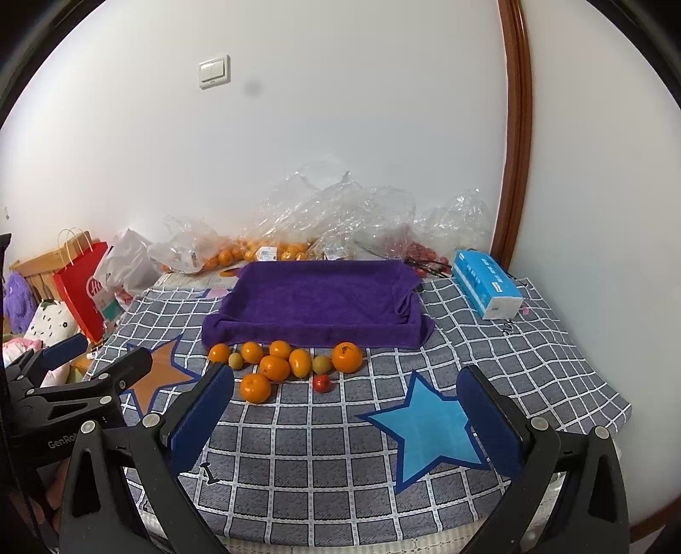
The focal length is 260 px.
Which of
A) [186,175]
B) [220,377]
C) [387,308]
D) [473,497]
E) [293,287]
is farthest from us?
[186,175]

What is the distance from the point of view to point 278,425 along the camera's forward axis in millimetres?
276

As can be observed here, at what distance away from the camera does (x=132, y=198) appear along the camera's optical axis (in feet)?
1.917

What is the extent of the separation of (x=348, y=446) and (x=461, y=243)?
55.1 cm

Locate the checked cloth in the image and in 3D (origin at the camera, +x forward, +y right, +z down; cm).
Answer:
[340, 447], at (25.7, -0.5, 17.5)

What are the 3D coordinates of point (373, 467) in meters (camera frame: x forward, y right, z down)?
(0.238, 0.030, 0.193)

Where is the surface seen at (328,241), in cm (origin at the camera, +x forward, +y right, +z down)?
(58.1, -3.8, -10.8)

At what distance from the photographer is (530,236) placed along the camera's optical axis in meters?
0.569

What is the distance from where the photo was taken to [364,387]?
33.2 centimetres

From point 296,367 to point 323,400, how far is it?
5.8 centimetres

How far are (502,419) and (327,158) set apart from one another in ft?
2.095

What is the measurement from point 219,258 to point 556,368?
29.40 inches

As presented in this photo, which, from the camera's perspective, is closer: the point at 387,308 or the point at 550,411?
the point at 550,411

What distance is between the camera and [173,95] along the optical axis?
441mm

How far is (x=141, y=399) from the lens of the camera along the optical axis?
0.914 feet

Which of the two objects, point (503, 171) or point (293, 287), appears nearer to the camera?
point (293, 287)

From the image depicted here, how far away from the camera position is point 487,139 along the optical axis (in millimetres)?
544

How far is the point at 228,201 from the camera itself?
24.72 inches
